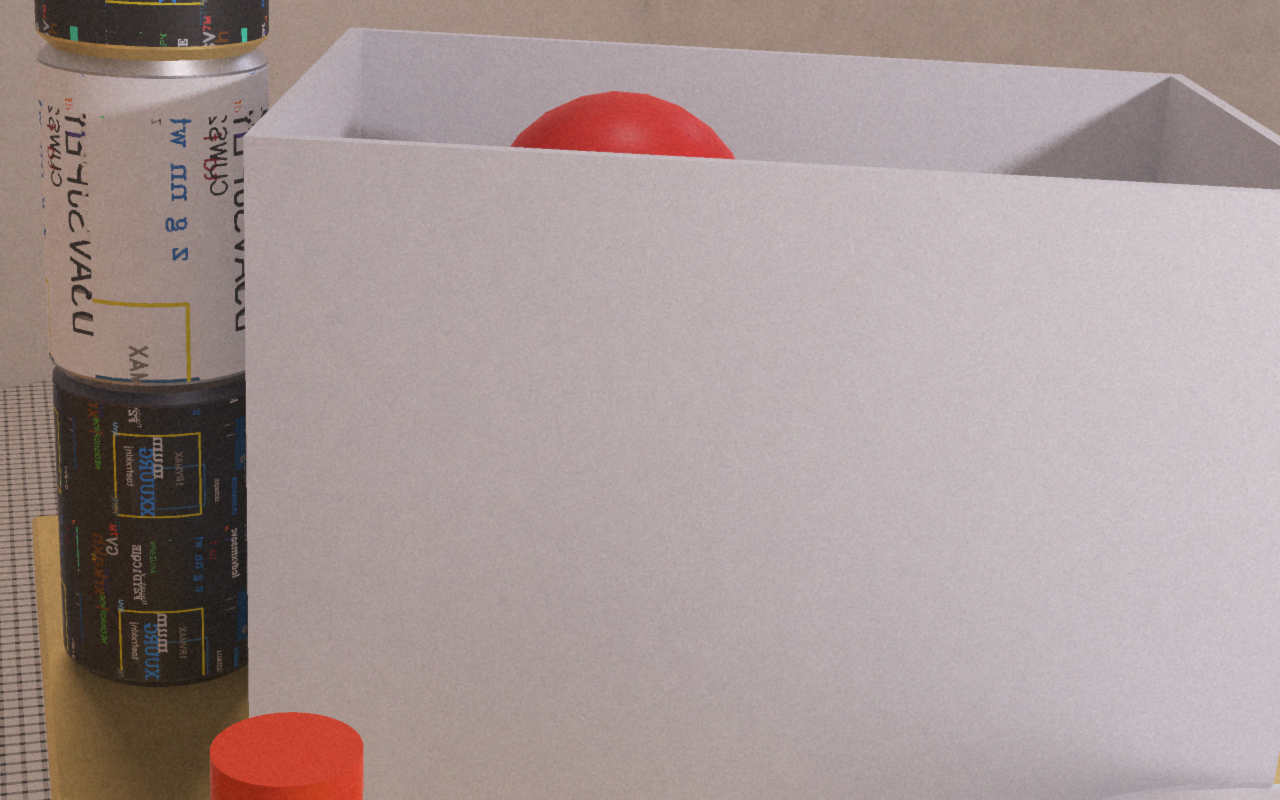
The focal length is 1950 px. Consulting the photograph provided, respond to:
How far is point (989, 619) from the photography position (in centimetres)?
55.5

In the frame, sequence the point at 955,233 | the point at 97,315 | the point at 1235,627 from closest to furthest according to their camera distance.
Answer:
the point at 955,233
the point at 1235,627
the point at 97,315

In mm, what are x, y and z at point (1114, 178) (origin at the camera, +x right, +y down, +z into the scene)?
(173, -81, 713)

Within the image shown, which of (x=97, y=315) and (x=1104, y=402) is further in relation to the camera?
(x=97, y=315)

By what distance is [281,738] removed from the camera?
0.390m

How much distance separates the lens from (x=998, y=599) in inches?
21.79

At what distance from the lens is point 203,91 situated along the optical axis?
0.616 metres

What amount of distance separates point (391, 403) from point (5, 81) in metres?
2.964

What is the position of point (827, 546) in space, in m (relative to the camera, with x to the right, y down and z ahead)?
(0.053, 0.041, 0.548)

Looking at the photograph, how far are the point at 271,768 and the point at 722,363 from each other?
0.197 meters

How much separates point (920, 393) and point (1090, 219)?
0.065 meters

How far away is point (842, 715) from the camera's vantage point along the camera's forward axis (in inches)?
22.26

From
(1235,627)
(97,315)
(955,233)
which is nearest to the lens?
(955,233)

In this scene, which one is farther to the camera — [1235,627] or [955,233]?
[1235,627]

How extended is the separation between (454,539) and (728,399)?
8.7 centimetres

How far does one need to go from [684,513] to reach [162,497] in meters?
0.206

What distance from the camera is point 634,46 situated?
69.7 cm

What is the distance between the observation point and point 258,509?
54.4cm

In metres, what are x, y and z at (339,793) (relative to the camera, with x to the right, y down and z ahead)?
(-0.058, 0.076, 0.379)

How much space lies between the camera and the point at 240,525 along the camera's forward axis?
677 millimetres

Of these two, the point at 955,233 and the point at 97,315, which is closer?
the point at 955,233

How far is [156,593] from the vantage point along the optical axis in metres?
0.668

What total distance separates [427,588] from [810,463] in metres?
0.114
